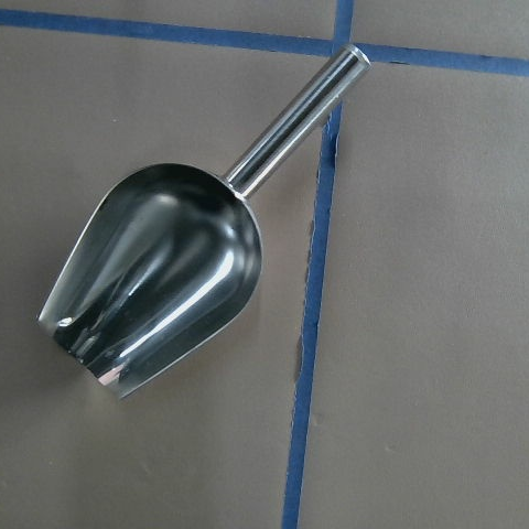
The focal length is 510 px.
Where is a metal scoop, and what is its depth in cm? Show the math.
Position in the image: (162, 269)
Edge pixels: (77, 357), (359, 50)
Size in the image = √((359 - 77)² + (357 - 50)²) = 417 px
Physical size ≈ 23.4 cm
Depth = focal length × physical size / size in the image = 510 × 23.4 / 417 = 28.6 cm
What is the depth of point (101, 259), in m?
0.29
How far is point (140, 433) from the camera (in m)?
0.32
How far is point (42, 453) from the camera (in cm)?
32.0
